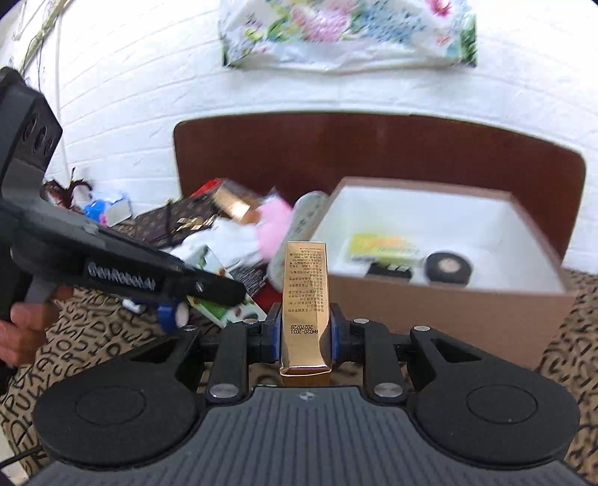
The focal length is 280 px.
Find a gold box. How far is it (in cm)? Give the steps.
Position in the image: (305, 295)
Edge pixels: (282, 308), (329, 308)
Size in pixels = 329 − 282 = 47 px
Physical size ≈ 2.1 cm
Depth = focal length × physical size / size in pixels = 280 × 2.1 / 47 = 12.5 cm
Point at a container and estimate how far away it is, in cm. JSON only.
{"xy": [448, 317], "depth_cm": 22.8}
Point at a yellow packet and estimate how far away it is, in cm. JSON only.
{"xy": [381, 247], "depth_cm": 45.4}
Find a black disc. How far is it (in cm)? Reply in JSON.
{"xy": [448, 267], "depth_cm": 39.1}
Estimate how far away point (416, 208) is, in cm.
45.0
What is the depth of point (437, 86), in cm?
38.4
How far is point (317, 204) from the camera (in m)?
0.465
